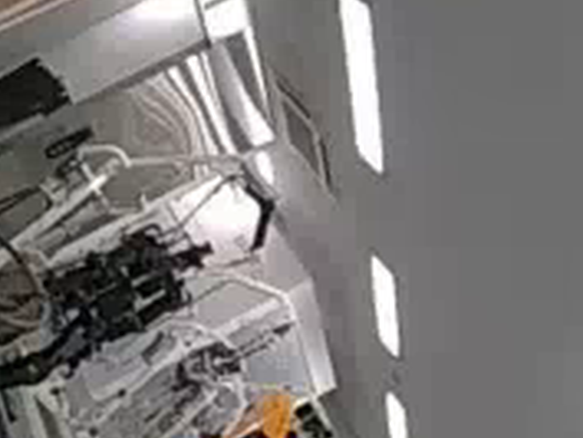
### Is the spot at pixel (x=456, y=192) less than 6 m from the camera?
yes

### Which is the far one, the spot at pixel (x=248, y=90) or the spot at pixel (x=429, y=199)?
the spot at pixel (x=248, y=90)

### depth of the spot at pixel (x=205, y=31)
5.38 m

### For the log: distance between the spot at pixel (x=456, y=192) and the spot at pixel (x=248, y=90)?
2.69 m

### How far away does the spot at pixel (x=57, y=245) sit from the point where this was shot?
4.04 m

